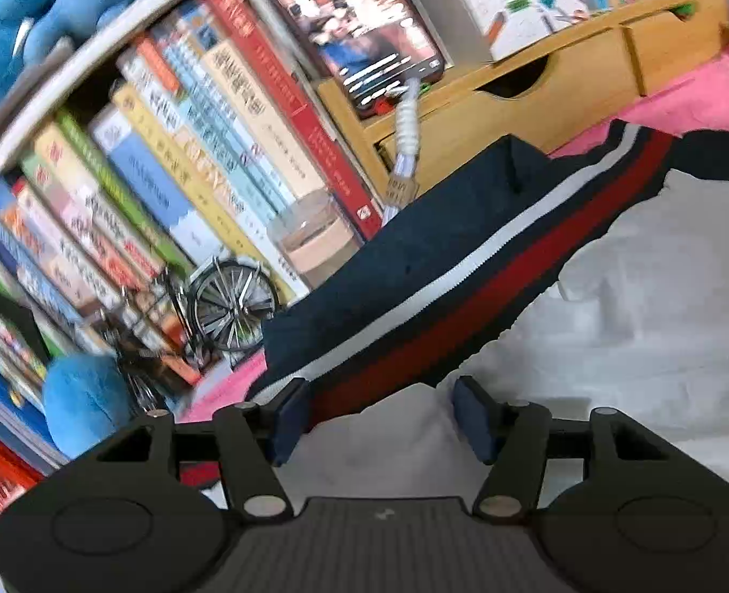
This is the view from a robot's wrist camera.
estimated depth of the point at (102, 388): 224mm
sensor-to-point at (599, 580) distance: 39mm
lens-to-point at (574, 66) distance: 229mm
